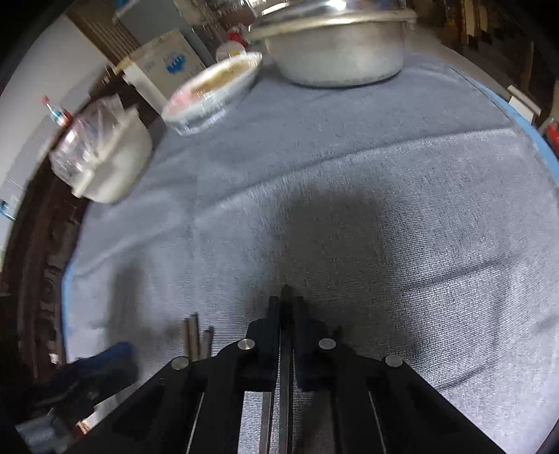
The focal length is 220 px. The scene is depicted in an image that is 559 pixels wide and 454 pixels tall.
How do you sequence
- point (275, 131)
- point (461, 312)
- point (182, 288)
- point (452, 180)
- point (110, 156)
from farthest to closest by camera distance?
1. point (110, 156)
2. point (275, 131)
3. point (182, 288)
4. point (452, 180)
5. point (461, 312)

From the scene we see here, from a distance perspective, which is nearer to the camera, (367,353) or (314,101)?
(367,353)

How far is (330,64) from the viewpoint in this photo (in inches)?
6.41

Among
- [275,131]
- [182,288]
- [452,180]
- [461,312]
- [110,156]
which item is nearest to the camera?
[461,312]

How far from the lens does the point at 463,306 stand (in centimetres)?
9.1

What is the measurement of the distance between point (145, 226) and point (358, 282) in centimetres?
23.3

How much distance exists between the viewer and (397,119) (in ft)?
0.50

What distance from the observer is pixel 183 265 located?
6.76 inches

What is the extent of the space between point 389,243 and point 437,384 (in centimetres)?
9.5

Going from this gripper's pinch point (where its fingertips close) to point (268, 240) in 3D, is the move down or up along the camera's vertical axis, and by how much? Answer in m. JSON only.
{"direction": "up", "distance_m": 0.041}

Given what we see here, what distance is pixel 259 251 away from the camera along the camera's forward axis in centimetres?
15.1

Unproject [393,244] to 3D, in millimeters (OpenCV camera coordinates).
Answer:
(68, -1, 121)

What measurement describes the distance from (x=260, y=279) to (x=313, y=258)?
0.125 ft

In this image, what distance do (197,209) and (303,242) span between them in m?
0.11

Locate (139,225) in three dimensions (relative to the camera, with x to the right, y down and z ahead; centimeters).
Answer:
(-17.8, -2.6, 22.3)

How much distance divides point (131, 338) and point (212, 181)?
0.613 ft

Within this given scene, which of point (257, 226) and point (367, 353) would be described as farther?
point (257, 226)

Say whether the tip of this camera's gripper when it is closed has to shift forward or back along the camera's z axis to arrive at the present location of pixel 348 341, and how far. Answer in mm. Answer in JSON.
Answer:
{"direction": "back", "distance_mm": 18}

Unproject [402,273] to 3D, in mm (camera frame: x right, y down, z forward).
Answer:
(71, 16, 113)

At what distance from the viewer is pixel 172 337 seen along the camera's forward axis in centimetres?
15.2

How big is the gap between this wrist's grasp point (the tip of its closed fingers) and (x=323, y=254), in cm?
4.0

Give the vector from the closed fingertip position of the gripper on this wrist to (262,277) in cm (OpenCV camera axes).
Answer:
(-1.5, -1.6, 1.4)

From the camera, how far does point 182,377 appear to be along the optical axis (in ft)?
0.20

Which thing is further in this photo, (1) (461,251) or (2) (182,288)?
(2) (182,288)

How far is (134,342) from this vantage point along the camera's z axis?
0.17 metres

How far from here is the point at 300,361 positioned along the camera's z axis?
0.07 meters

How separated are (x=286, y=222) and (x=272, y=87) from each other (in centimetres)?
21.5
